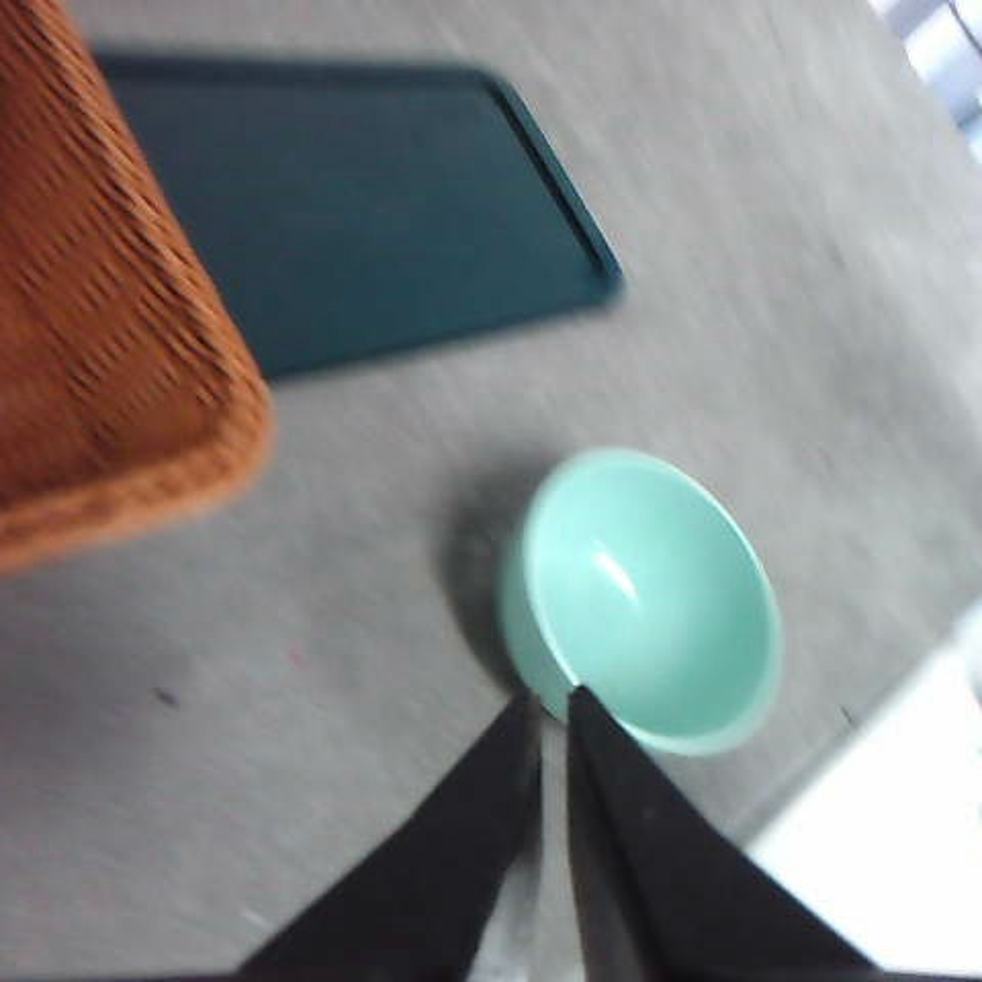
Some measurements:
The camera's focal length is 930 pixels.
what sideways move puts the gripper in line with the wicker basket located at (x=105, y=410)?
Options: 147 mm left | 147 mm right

147 mm left

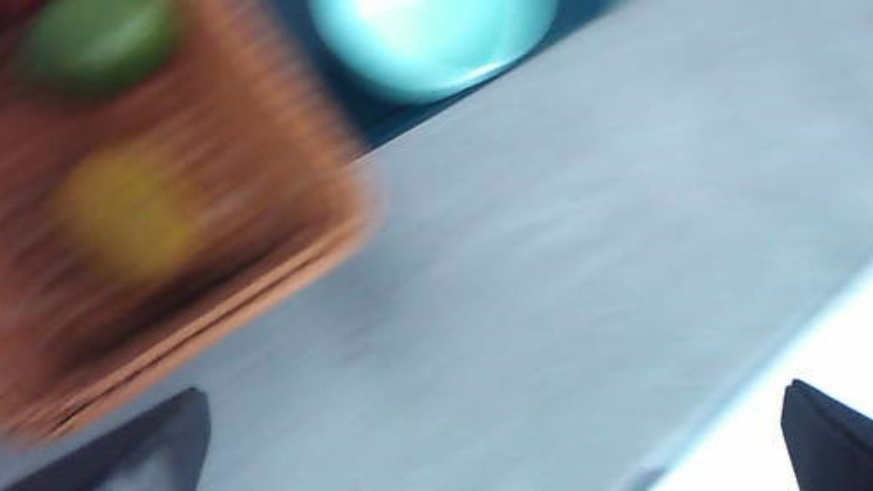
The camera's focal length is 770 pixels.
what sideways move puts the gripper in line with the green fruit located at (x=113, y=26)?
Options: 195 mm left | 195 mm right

195 mm left

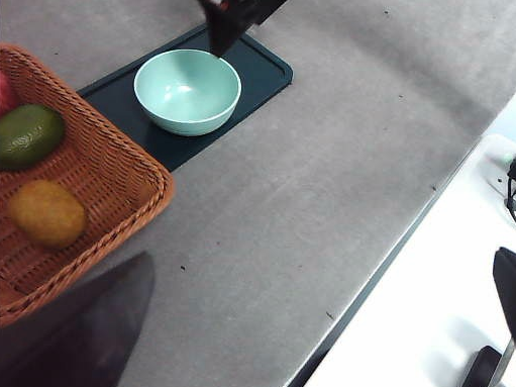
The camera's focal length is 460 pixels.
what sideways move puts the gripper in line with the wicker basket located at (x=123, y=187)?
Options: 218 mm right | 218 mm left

218 mm left

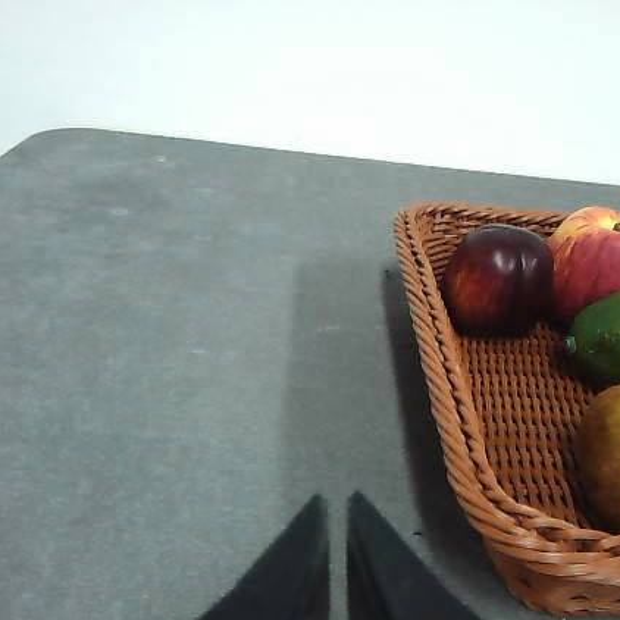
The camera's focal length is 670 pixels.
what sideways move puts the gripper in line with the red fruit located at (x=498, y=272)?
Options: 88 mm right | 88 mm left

88 mm right

